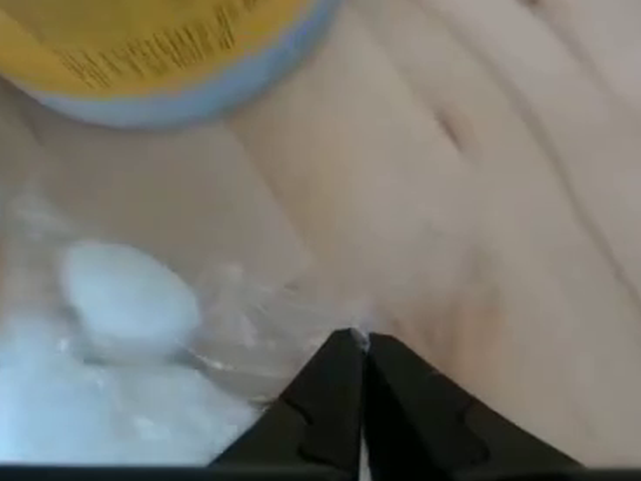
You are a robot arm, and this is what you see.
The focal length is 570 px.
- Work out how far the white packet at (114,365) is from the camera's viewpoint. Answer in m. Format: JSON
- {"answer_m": 0.122}
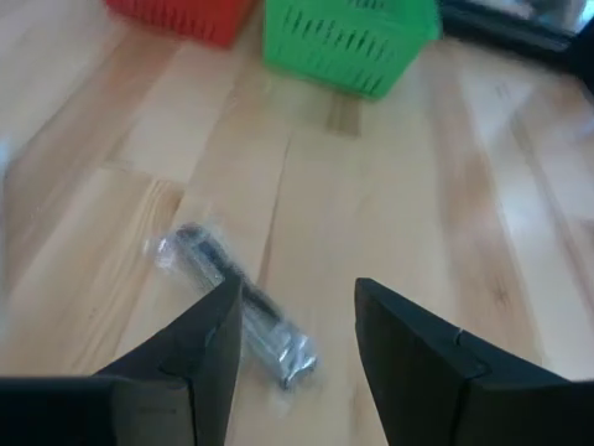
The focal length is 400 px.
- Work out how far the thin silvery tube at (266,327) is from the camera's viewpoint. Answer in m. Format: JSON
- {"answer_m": 0.157}
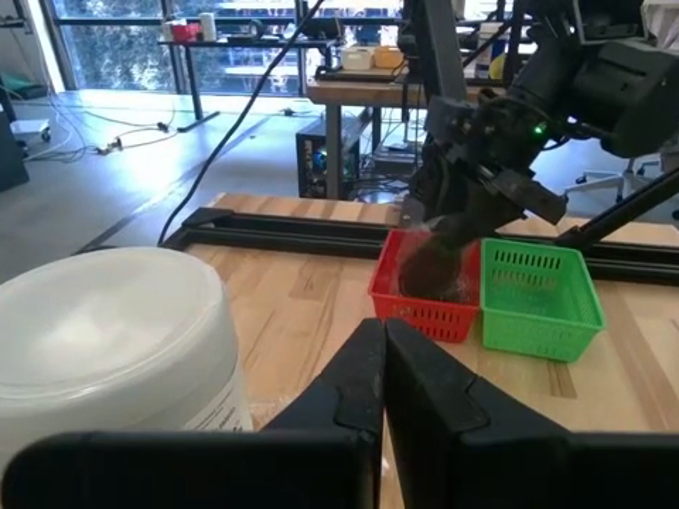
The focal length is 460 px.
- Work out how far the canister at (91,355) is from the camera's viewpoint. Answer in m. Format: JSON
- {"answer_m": 0.156}
